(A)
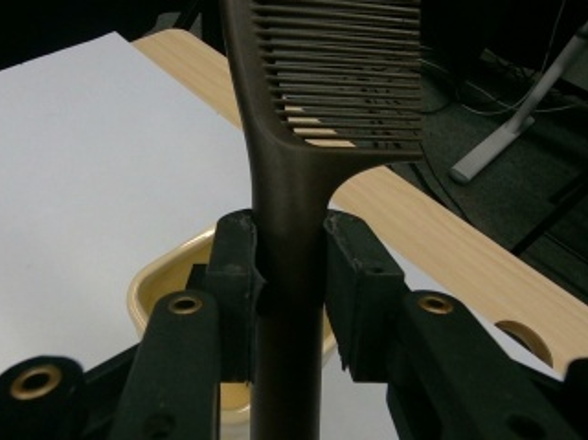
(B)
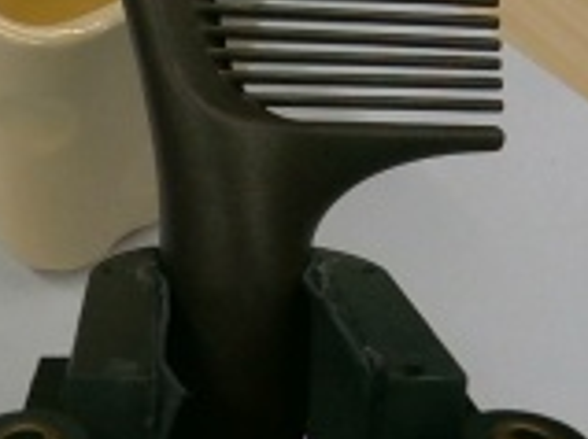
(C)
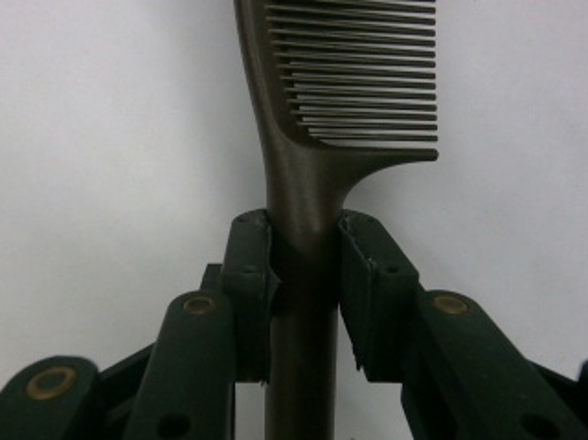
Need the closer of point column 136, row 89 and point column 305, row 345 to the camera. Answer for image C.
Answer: The closer one is point column 305, row 345.
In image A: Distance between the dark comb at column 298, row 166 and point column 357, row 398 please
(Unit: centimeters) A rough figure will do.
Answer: Estimated: 23 cm.
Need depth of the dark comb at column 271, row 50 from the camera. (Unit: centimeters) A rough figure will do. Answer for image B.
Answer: That's 8 cm.
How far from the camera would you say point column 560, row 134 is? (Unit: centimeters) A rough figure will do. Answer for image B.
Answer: Around 32 cm.
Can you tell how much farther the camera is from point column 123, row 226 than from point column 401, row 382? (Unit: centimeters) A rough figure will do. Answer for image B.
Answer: 17 cm.
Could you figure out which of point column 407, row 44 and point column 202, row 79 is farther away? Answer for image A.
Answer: That would be point column 202, row 79.
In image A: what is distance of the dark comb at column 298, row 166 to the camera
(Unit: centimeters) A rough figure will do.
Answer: About 8 cm.
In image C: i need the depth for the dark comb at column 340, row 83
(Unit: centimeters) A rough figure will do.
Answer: Its depth is about 8 cm.
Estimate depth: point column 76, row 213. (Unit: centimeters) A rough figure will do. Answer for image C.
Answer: The depth is 12 cm.
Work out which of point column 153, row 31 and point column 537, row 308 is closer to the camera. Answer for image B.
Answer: It's point column 153, row 31.
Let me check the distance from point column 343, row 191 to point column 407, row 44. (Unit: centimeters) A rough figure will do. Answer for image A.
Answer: Straight line: 31 cm.
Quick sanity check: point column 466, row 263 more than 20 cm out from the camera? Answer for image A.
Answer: yep
